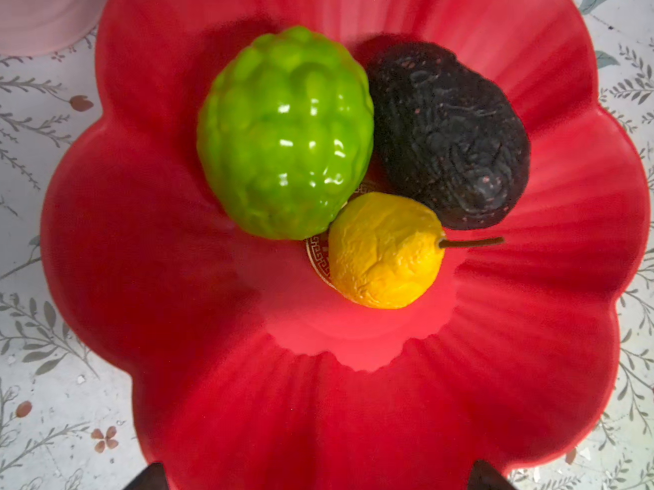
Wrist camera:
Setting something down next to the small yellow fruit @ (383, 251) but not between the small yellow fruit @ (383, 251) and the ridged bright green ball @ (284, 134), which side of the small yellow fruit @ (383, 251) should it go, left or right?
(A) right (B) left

(A) right

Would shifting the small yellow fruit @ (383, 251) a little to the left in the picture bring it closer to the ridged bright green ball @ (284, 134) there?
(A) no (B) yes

(B) yes

